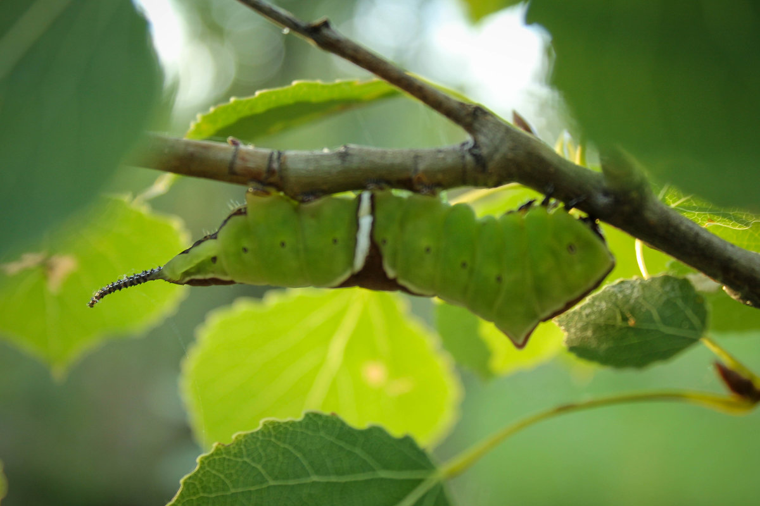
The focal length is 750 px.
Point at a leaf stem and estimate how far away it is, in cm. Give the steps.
Position in the image: (575, 407)
Endpoints: (441, 468), (753, 404)
Size in pixels = sqrt((753 - 441)**2 + (468 - 404)**2) = 318 px
True size ~ 3.2 cm
Distance = focal length * true size / size in pixels = 750 * 3.2 / 318 = 7.5 cm
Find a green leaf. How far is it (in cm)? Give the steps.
Position in the image: (318, 365)
Endpoints: (183, 364), (453, 368)
Size in pixels = sqrt((453 - 183)**2 + (368 - 364)**2) = 270 px
True size ~ 3.5 cm
Distance = focal length * true size / size in pixels = 750 * 3.5 / 270 = 9.7 cm
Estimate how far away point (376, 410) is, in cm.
9.9
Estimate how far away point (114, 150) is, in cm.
3.9
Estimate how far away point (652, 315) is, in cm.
6.8
